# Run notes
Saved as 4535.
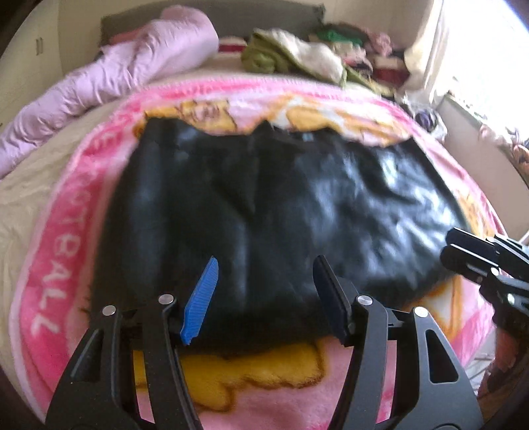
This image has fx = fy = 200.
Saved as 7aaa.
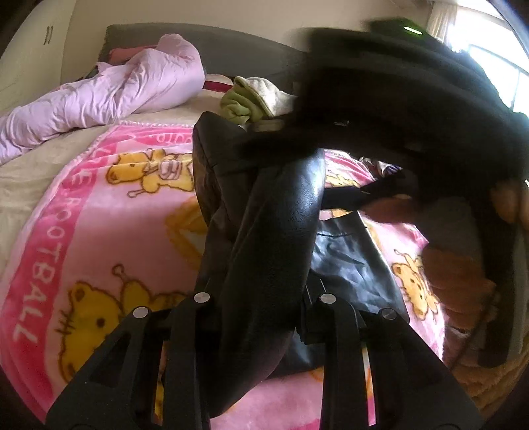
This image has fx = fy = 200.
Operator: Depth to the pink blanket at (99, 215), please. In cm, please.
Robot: 25.8 centimetres.
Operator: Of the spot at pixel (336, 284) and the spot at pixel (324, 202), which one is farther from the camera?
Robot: The spot at pixel (336, 284).
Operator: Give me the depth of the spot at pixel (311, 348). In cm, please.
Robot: 20.3 centimetres.
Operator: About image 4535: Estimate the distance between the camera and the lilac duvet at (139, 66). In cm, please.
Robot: 48.1 centimetres.
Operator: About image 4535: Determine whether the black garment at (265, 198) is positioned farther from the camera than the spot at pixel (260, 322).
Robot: Yes.
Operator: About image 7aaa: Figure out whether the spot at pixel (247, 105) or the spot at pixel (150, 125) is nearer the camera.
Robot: The spot at pixel (150, 125).
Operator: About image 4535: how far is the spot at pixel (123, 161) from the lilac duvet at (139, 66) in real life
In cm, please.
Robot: 53.8 centimetres.
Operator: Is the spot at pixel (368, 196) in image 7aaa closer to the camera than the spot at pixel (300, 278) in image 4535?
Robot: Yes.
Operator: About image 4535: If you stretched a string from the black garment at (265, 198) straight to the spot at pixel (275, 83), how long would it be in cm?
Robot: 54.5 centimetres.
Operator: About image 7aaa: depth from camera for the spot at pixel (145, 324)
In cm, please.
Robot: 6.2 centimetres.
